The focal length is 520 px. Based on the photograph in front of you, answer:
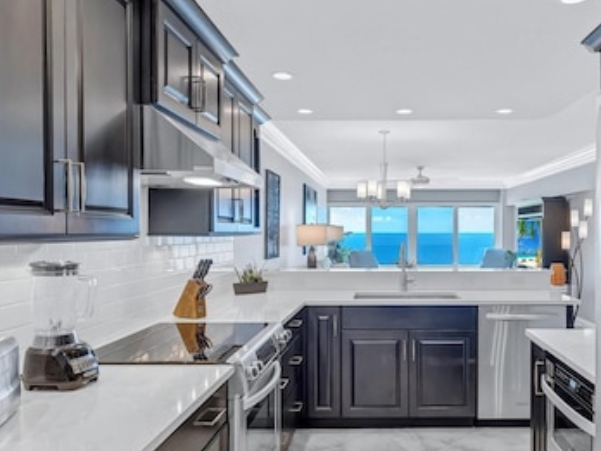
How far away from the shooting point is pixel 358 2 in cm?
219

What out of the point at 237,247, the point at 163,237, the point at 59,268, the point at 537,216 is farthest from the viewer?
the point at 537,216

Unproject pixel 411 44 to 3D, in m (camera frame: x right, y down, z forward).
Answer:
(0.57, -0.90, 2.58)

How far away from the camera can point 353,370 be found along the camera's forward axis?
3675 millimetres

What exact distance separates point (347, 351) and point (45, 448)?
8.70 ft

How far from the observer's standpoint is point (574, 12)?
209 centimetres

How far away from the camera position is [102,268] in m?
2.46

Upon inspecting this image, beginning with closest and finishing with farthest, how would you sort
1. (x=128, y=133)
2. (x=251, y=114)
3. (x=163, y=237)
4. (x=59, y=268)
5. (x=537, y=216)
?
1. (x=59, y=268)
2. (x=128, y=133)
3. (x=163, y=237)
4. (x=251, y=114)
5. (x=537, y=216)

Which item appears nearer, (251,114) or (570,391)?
(570,391)

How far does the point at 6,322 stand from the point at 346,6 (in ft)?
5.58

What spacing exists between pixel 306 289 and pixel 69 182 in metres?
2.88

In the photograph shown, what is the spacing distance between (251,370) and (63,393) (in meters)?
0.65

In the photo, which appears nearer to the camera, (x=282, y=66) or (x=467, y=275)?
(x=282, y=66)

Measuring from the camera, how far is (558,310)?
137 inches

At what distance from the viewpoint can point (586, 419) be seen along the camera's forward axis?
1.57m

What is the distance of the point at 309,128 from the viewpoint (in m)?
5.86

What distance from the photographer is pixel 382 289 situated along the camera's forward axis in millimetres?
4321

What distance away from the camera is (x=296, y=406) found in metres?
3.46

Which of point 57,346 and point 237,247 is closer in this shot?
point 57,346

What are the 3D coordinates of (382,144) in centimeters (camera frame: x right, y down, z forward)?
(111, -107, 687)

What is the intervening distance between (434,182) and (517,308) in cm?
837

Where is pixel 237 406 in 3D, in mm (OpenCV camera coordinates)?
(-214, 657, 1942)

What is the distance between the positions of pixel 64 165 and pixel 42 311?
464mm
